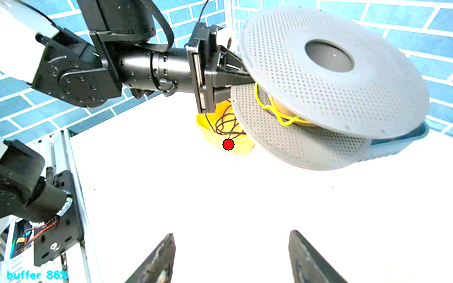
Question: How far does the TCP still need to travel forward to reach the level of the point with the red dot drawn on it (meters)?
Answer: Roughly 0.259 m ahead of the tips.

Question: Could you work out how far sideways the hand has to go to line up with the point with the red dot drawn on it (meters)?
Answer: Roughly 0.001 m left for the point with the red dot drawn on it.

